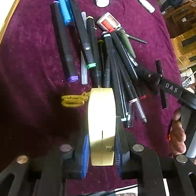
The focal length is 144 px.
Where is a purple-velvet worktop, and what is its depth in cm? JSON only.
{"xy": [34, 28], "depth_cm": 18.7}
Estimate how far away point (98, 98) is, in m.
0.105
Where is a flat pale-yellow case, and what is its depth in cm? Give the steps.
Position in the image: (102, 124)
Opposite edges: (87, 126), (115, 126)
Apparent size = 115 - 87 = 28 px
Physical size ≈ 2.0 cm
Distance from the camera = focal length × physical size / apparent size = 144 × 2.0 / 28 = 10.3 cm
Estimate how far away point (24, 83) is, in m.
0.157
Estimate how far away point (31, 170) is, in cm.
6.3
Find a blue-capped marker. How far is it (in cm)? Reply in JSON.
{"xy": [65, 9], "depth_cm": 22.2}
